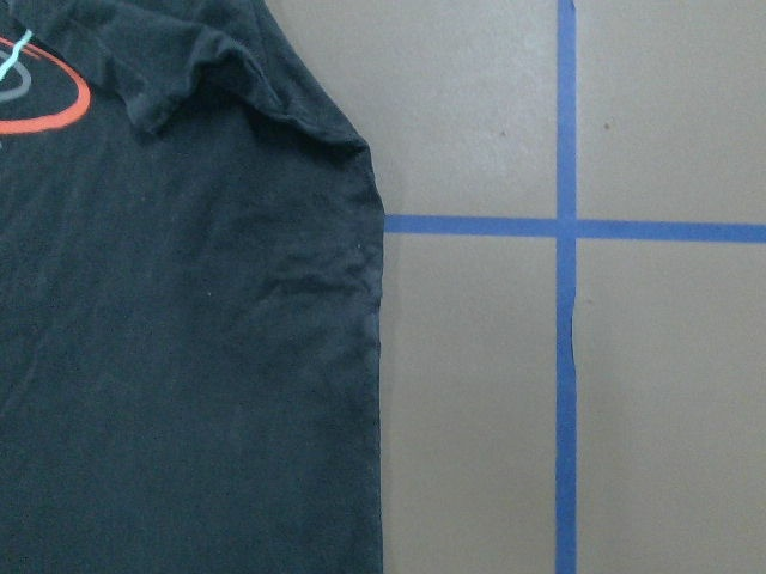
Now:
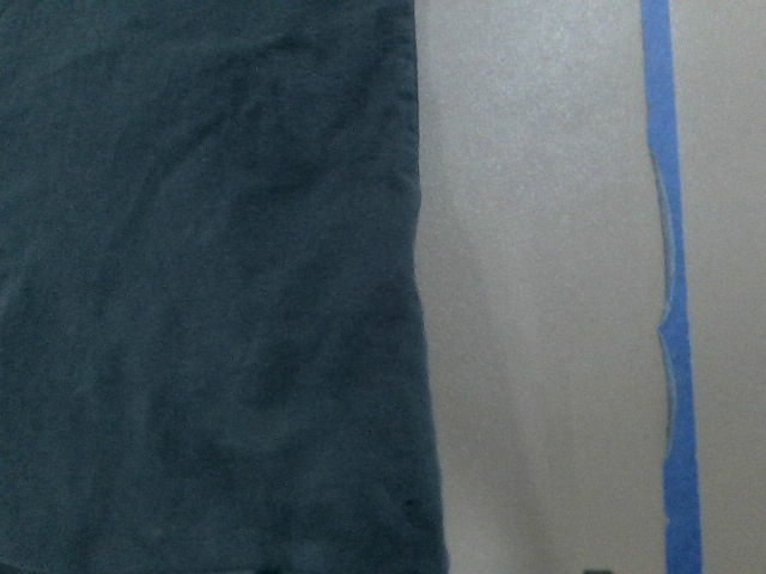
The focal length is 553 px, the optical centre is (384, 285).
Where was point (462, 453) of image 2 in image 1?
out of view
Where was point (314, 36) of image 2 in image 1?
[301, 524]
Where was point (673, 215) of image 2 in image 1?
out of view
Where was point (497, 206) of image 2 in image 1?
out of view
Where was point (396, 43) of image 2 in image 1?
[367, 536]
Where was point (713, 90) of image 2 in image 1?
out of view
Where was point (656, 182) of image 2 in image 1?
out of view
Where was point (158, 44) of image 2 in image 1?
[172, 520]
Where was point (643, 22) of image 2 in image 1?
[557, 528]
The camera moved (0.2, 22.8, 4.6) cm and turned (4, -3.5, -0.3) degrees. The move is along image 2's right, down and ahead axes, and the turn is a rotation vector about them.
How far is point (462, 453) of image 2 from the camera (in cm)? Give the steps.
Same point in image 1: out of view, so can't triangulate
Estimated depth ≈ 17.1 cm
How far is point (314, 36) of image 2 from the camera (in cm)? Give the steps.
Same point in image 1: (301, 524)
Lens distortion: small
Without the rotation = (301, 524) rotated by (-4, 3.5, 0.3) degrees = (332, 569)
Shift in y = 569 − 36 = 533 px
Pixels from centre = 569 − 285 = 284 px
Depth = (focal length × move down − pixels from centre × move ahead) / shift = (553 × 22.8 − 284 × 4.6) / 533 = (12608.4 − 1306.4) / 533 = 11302 / 533 = 21.2 cm
